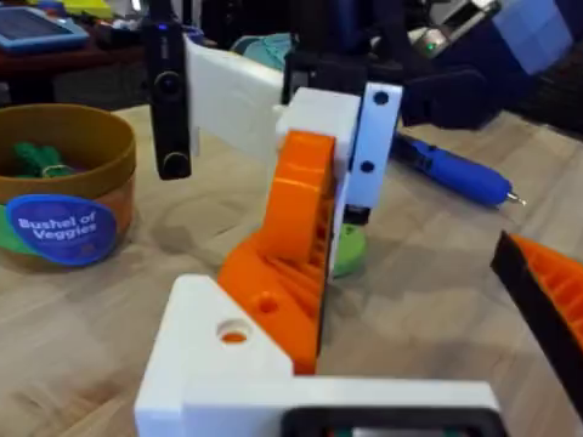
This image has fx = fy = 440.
What depth does the camera see the surface at <179, 234> at? Reply in plain English. Answer: The distance between the camera and the surface at <179, 234> comes out to 433mm.
What distance separates the surface at <562, 225> from the camera? Reply in plain English. Answer: The distance from the camera to the surface at <562, 225> is 568mm.
Q: distance between the surface at <83, 61> and the surface at <35, 330>? Reply in plain English. Answer: The distance of the surface at <83, 61> from the surface at <35, 330> is about 879mm.
Please determine how far apart the surface at <475, 272> and the surface at <89, 219> are. Reply in plain English. Answer: Going straight from the surface at <475, 272> to the surface at <89, 219> covers 369mm.
The surface at <83, 61> nearer to the lens than the surface at <89, 219>? Return a boolean. Answer: False
